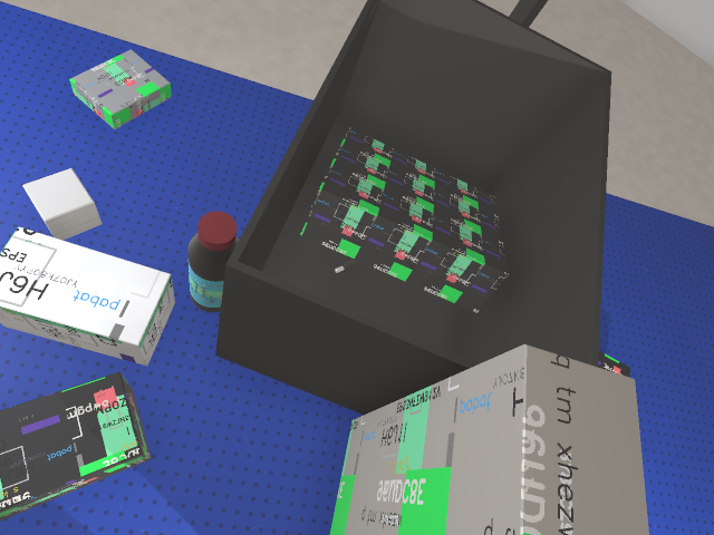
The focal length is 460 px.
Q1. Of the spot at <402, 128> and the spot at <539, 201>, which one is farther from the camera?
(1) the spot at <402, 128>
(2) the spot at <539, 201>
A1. 1

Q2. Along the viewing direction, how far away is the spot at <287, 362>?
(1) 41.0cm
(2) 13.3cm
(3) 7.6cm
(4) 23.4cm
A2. 1

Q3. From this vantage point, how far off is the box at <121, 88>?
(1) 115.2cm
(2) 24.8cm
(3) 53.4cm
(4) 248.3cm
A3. 3

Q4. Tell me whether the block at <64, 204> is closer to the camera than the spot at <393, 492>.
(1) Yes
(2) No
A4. 2

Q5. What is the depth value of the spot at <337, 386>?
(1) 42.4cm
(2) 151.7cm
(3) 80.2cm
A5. 1

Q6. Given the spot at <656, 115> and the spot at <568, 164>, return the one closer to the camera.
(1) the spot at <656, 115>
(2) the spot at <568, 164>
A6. 2

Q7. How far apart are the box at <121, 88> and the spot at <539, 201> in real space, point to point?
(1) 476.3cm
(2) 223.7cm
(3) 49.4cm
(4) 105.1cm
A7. 3

